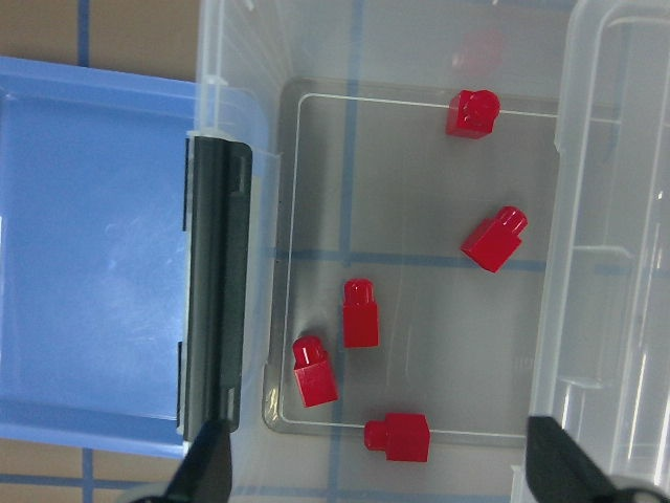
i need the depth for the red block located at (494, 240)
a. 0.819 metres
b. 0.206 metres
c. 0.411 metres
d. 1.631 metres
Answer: c
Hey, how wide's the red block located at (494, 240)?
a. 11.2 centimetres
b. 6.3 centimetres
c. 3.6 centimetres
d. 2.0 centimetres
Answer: c
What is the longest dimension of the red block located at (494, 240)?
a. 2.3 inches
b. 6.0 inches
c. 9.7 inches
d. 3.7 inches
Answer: a
